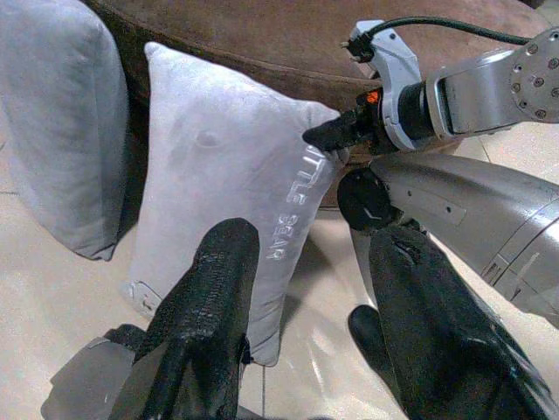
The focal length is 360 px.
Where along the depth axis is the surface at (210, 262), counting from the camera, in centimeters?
That's 8 cm.
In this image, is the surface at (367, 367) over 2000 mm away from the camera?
No.
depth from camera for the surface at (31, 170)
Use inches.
Looks like 20 in.
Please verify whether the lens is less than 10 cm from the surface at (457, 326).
Yes.
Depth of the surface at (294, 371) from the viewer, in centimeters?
60 cm from the camera.
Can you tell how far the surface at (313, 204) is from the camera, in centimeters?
It's 39 cm away.
